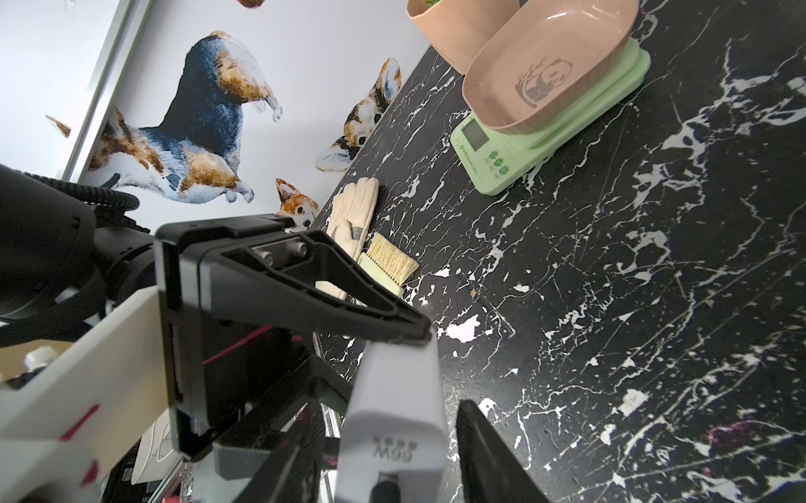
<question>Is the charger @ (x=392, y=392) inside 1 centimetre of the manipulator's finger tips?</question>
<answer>No.</answer>
